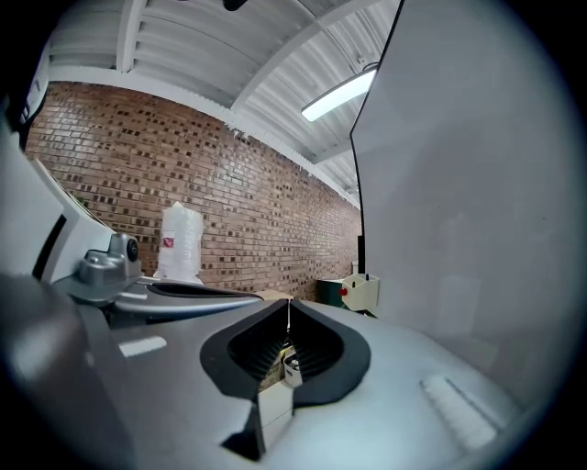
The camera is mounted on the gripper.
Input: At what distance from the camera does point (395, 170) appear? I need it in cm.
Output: approx. 35.4 centimeters
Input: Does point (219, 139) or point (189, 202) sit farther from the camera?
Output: point (219, 139)
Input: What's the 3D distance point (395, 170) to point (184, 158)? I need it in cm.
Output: approx. 154.9 centimeters
